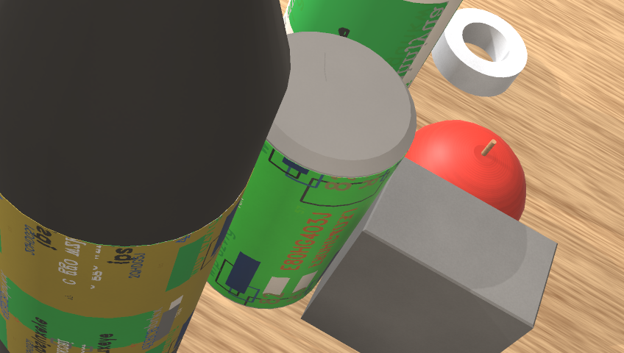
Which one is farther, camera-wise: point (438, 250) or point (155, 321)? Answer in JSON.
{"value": "point (438, 250)"}
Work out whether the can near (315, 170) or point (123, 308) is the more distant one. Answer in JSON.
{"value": "can near (315, 170)"}
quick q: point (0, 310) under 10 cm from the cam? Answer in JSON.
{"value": false}
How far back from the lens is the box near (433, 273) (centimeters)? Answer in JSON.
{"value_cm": 29.8}
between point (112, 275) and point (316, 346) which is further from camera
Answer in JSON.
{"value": "point (316, 346)"}
